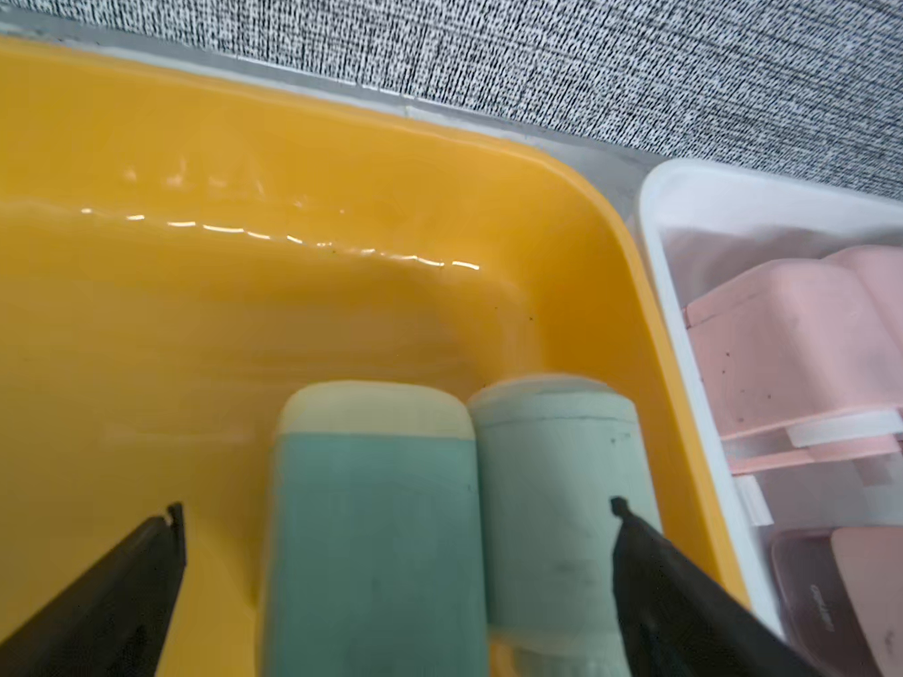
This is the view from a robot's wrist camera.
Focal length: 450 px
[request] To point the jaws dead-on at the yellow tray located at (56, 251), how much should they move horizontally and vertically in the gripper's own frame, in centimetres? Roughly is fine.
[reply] 14 centimetres to the left and 1 centimetre up.
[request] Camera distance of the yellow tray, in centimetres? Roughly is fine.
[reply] Approximately 19 centimetres.
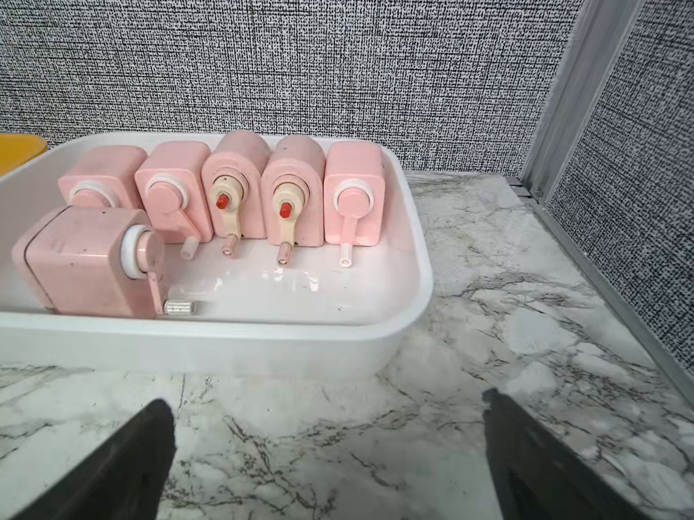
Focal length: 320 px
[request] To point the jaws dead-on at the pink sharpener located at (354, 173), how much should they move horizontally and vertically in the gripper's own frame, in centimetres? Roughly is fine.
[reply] 2 centimetres to the right and 1 centimetre up.
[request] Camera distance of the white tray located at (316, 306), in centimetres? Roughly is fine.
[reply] Approximately 26 centimetres.
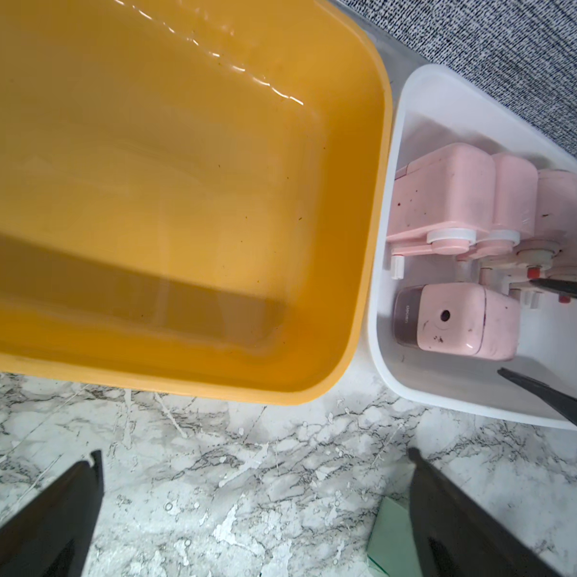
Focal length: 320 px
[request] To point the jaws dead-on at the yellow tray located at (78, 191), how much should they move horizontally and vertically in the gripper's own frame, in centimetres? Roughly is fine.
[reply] 11 centimetres to the left and 5 centimetres up.
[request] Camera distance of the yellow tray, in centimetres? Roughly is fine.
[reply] Approximately 21 centimetres.
